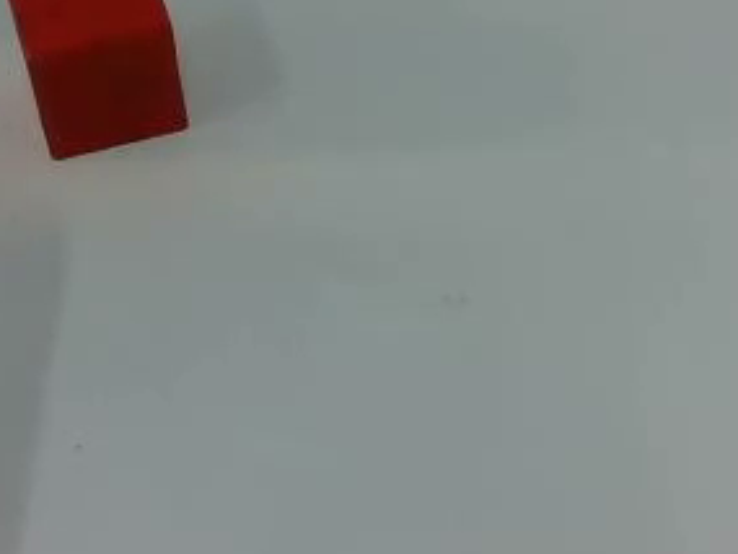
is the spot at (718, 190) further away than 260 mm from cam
yes
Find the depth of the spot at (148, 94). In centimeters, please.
about 53.3 cm
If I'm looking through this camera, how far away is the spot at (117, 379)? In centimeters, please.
about 48.2 cm
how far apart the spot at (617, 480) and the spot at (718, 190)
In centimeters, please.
about 12.1 cm
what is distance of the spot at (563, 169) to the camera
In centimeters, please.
about 53.3 cm
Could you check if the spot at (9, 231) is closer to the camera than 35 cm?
no
